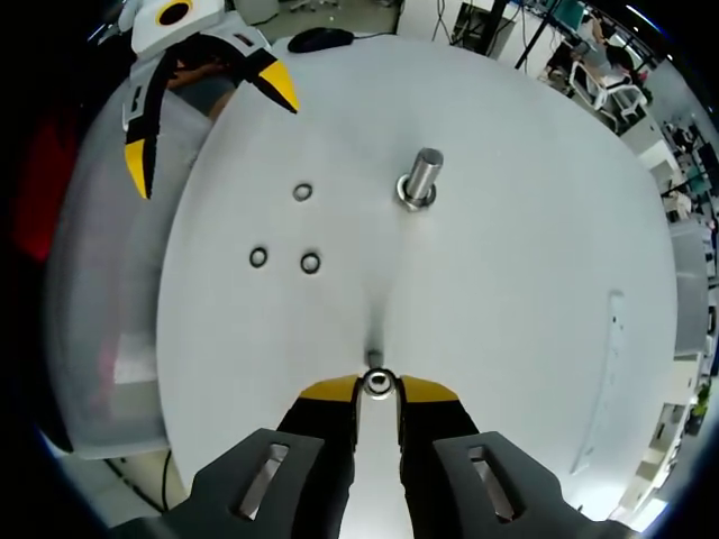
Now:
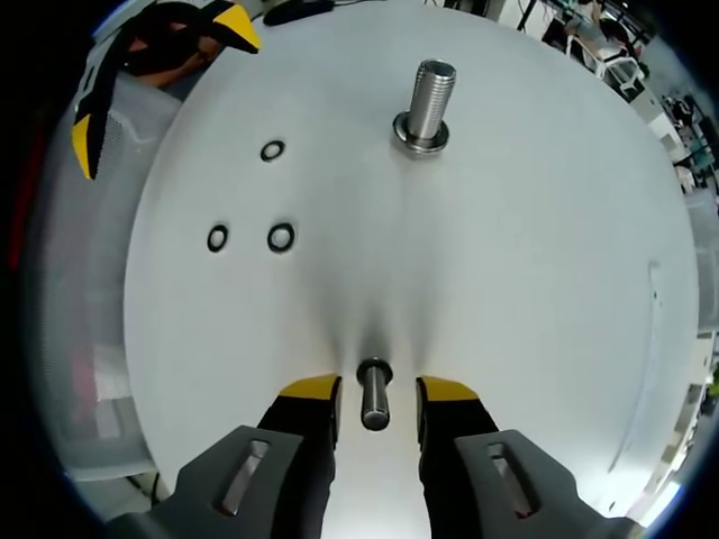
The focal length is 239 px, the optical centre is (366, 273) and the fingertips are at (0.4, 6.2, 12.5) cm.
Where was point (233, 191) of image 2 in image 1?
[270, 221]
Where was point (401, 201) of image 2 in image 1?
[398, 244]
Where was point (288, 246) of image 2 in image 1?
[315, 270]
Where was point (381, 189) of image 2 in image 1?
[384, 234]
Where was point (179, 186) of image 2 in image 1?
[218, 207]
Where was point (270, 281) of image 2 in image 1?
[300, 295]
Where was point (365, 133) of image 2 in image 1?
[374, 187]
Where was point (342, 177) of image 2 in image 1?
[356, 223]
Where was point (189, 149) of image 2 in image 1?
[225, 174]
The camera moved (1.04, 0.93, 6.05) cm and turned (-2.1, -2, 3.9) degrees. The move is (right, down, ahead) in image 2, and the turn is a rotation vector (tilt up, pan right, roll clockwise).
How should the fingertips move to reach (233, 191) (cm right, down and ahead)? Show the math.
Same point in image 1: (270, 221)
Lens distortion: too large to triangulate
Estimated depth: about 14.3 cm
Right of the camera: about -9.5 cm
Down from the camera: about -5.8 cm
From the fingertips = (right, down, depth) - fingertips = (-9.5, -5.8, 14.3) - (0.4, 6.2, 12.5) = (-9.9, -12.0, 1.8) cm
Between the fingers? no
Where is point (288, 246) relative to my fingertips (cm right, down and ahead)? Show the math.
Same point in image 1: (315, 270)
Lens distortion: small
With the camera's turn undone = (315, 270) rotated by (2.1, 2, -3.9) degrees = (323, 264)
Shift in x = 323 - 288 = 35 px
Pixels from centre = 323 - 366 = -43 px
Depth = (focal length * move right - pixels from centre * move ahead) / shift = (239 * 1.04 - (-43) * 6.05) / 35 = (248.56 - (-260.15)) / 35 = 508.71 / 35 = 14.5 cm
Right of the camera: about -5.0 cm
Down from the camera: about -1.7 cm
From the fingertips = (right, down, depth) - fingertips = (-5.0, -1.7, 14.5) - (0.4, 6.2, 12.5) = (-5.4, -7.9, 2.0) cm
Between the fingers? no
